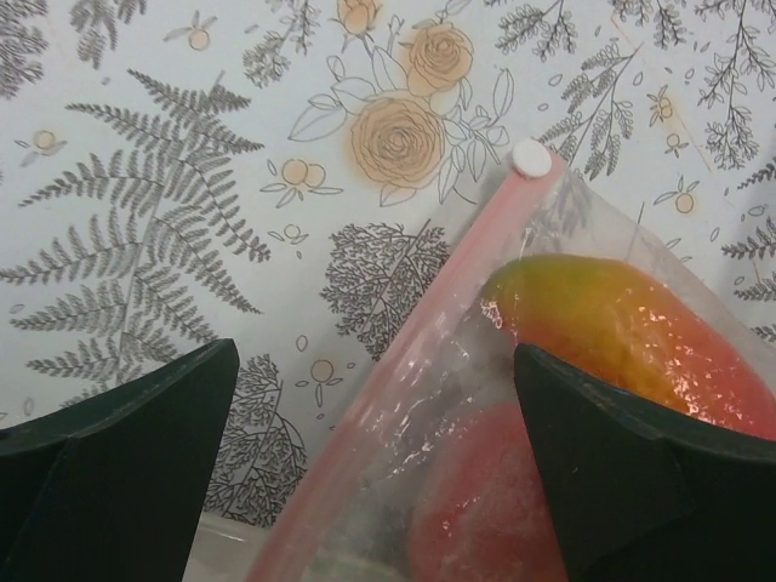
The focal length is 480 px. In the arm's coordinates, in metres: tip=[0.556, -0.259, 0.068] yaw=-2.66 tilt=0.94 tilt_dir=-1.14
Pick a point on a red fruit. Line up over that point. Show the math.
Red fruit: pixel (458, 542)
Spot straight below the gripper: (368, 346)
Gap right in the picture ≈ 0.026 m
Gap up in the picture ≈ -0.058 m
Picture right, in the arm's axes = (cos(yaw), sin(yaw)) = (cos(-2.66), sin(-2.66)) = (-0.886, -0.463)
Picture up, in the arm's axes = (-sin(yaw), cos(yaw)) = (0.463, -0.886)
Move = gap right × picture right + gap up × picture up = 0.026 × (-0.886, -0.463) + (-0.058) × (0.463, -0.886) = (-0.050, 0.039) m
Target = tip + move = (0.556, -0.259) + (-0.050, 0.039) = (0.506, -0.220) m
Length of the move = √((-0.050)² + 0.039²) = 0.063 m
Lined up to begin with (within 0.02 m)? 0.063 ≥ 0.02, so no
